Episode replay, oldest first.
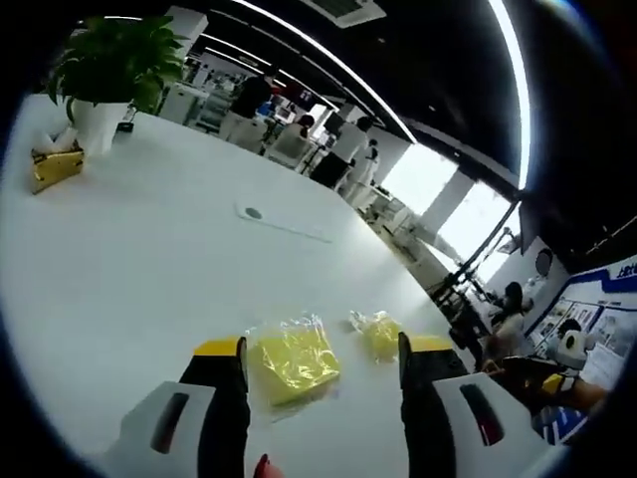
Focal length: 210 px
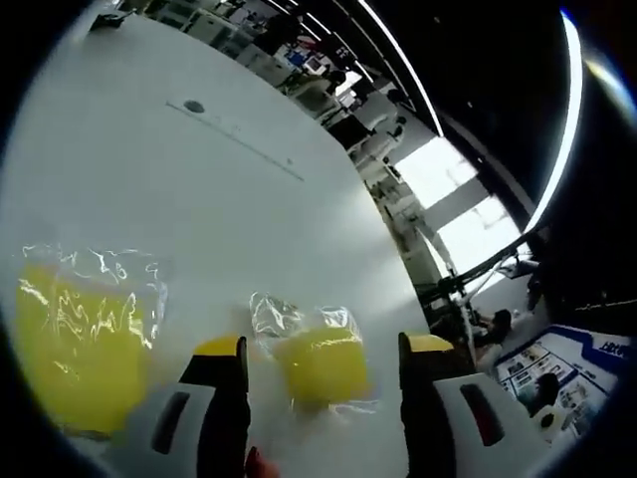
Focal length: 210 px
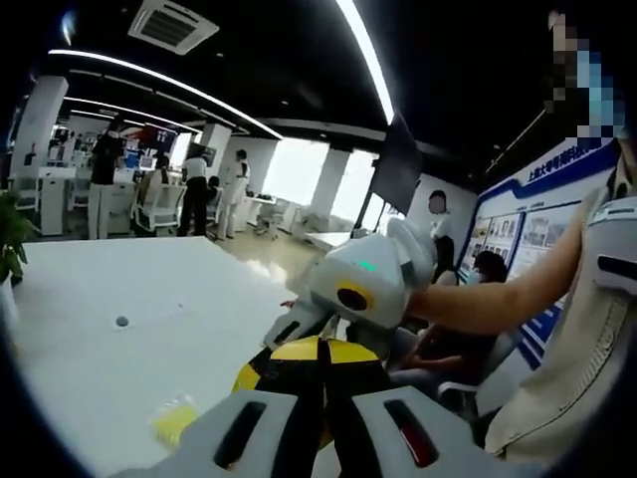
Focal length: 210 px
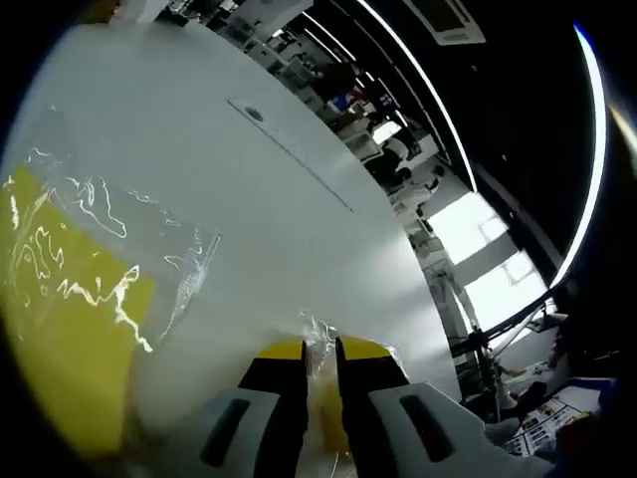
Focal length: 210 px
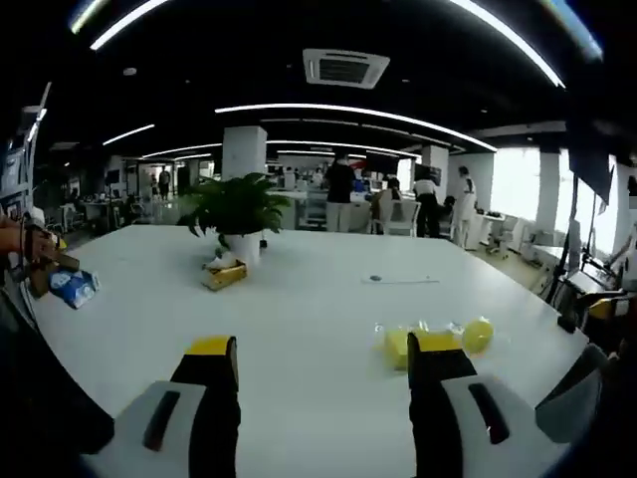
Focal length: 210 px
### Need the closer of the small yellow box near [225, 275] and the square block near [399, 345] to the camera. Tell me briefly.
The square block, I think.

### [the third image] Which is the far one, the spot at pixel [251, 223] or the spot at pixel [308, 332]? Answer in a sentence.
The spot at pixel [251, 223] is the farther one.

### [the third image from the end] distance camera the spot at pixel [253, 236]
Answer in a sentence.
That's 438.4 cm.

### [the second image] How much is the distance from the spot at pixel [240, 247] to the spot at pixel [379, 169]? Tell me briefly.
Just about 460.8 cm.

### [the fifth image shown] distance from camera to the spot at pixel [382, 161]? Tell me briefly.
Maybe 344.1 cm.

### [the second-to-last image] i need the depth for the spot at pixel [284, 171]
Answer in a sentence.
The camera is 26.0 cm from the spot at pixel [284, 171].

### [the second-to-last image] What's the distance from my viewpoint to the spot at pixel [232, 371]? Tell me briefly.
Depth: 8.7 cm.

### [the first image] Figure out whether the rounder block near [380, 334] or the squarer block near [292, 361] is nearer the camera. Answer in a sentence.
The closer one is the squarer block.

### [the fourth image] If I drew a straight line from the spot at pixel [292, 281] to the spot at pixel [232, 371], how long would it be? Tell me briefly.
Estimated: 8.9 cm.

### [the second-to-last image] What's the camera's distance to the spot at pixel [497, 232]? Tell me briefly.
374.6 cm or so.

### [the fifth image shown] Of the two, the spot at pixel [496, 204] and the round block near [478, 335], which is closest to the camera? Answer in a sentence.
I'd say the round block near [478, 335].

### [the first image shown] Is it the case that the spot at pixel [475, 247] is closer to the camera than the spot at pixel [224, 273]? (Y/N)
N

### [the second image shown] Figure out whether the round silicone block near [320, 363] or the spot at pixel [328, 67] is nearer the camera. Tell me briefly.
The round silicone block near [320, 363], it seems.

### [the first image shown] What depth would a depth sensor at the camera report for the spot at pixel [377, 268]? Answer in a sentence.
The spot at pixel [377, 268] sits about 68.9 cm away.

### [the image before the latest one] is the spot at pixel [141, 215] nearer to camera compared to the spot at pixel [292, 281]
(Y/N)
Y

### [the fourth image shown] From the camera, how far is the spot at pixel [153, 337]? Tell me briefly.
Somewhere near 6.6 cm.

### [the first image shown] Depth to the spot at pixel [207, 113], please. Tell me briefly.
225.8 cm from the camera.

